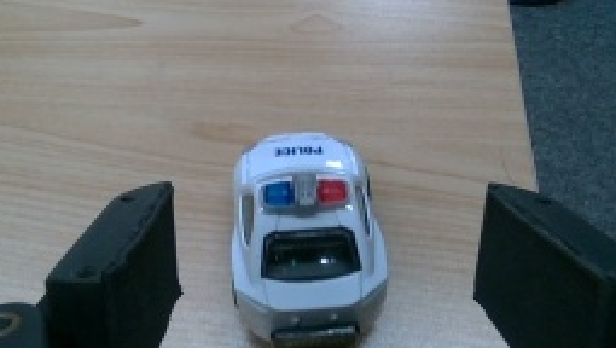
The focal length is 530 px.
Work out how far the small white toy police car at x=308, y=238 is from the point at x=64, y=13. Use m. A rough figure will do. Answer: 0.16 m.
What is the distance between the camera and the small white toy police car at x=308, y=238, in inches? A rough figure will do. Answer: 5 in.
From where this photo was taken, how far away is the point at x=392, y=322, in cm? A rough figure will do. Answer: 15 cm.
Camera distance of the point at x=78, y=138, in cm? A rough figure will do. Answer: 18 cm.
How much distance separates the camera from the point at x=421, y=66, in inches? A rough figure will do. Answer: 8 in.
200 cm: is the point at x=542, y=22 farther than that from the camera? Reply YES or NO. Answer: NO.
